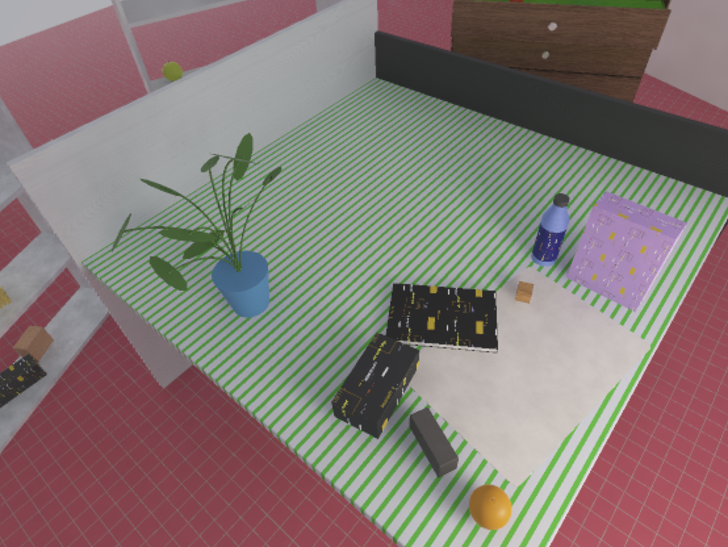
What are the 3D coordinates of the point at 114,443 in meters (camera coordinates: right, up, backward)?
(-0.785, -0.538, -1.561)

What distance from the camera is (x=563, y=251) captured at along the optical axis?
3.866 feet

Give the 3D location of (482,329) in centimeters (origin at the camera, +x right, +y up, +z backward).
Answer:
(24.4, -11.5, -102.2)

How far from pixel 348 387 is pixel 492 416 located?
0.875 feet

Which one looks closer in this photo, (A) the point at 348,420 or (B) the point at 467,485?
(B) the point at 467,485

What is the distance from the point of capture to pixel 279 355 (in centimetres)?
102.1

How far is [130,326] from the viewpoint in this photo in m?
1.455

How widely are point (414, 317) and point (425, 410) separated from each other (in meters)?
0.234

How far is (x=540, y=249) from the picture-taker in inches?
44.15

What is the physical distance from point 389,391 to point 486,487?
221 millimetres

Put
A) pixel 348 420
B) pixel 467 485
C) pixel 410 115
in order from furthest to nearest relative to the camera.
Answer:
pixel 410 115, pixel 348 420, pixel 467 485

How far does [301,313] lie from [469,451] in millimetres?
451

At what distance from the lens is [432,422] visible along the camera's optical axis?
2.804ft

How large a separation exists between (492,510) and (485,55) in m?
1.950

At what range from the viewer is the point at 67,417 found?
163.1 cm

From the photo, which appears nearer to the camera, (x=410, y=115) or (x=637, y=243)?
(x=637, y=243)

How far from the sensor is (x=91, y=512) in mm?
1423

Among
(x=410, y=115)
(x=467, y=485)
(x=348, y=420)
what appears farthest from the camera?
(x=410, y=115)

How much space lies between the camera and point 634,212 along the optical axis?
0.951 metres

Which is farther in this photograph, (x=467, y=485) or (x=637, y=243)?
(x=637, y=243)

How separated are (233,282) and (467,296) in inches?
19.61

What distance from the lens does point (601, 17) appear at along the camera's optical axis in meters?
1.861

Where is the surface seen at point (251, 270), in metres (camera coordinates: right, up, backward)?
(-0.235, 0.006, -1.042)
